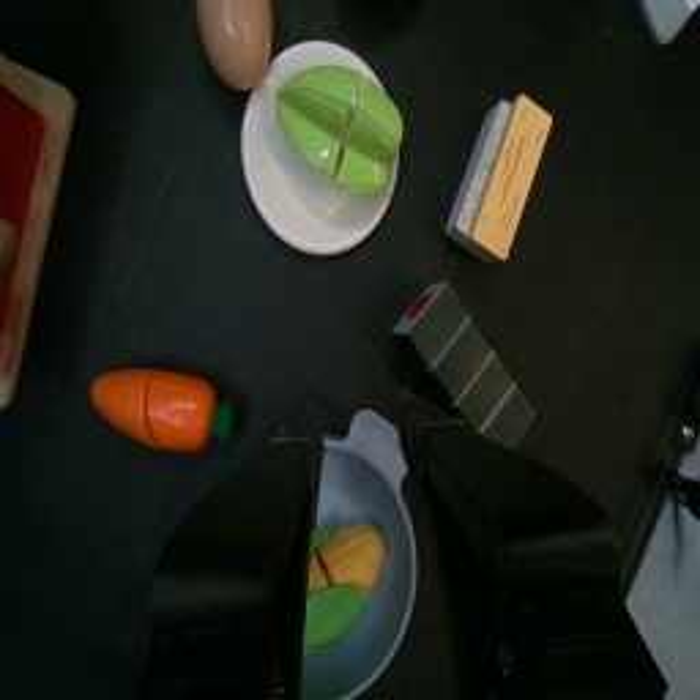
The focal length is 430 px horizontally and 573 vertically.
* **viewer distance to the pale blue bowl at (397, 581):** 27.8 centimeters
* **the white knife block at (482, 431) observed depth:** not in this picture
